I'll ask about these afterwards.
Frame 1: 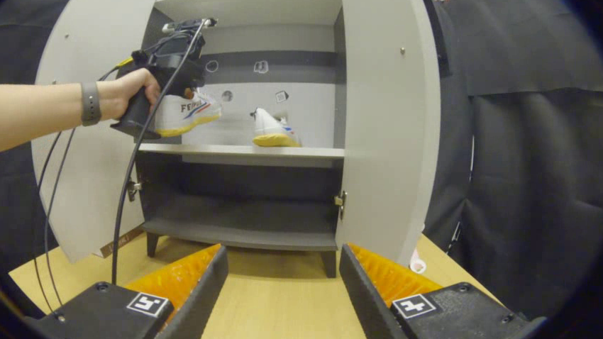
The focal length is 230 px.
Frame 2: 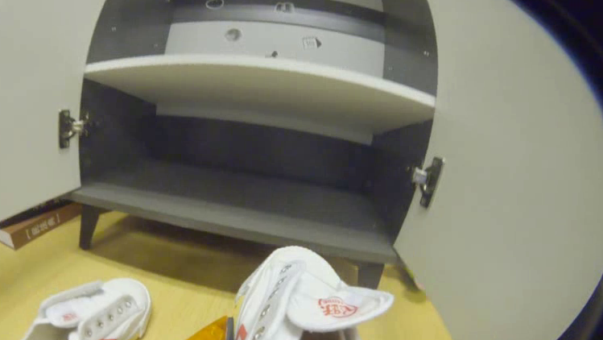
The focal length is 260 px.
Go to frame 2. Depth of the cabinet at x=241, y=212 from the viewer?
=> 0.303m or so.
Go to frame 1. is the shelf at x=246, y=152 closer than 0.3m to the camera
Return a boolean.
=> false
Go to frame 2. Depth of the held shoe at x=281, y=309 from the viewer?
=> The camera is 0.108m from the held shoe at x=281, y=309.
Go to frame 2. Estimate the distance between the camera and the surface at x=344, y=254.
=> The depth is 0.270m.
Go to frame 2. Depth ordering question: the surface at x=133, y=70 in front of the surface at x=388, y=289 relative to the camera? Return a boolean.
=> true
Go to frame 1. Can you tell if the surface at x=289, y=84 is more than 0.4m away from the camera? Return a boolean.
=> true
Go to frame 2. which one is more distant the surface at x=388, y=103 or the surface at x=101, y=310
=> The surface at x=388, y=103 is farther.
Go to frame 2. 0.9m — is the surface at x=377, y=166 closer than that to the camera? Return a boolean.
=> true
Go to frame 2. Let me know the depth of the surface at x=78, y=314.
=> 0.117m or so.
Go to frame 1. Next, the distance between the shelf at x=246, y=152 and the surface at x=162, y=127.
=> ~0.166m
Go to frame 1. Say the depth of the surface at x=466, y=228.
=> I'd estimate 0.895m.
